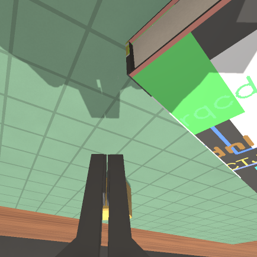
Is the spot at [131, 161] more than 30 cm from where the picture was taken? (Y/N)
N
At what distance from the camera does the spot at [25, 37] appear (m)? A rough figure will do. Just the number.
0.08
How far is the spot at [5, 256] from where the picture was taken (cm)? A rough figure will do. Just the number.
49
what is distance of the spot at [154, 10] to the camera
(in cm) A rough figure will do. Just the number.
8
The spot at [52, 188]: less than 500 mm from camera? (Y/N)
Y
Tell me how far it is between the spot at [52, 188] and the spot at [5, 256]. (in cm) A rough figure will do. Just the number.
47
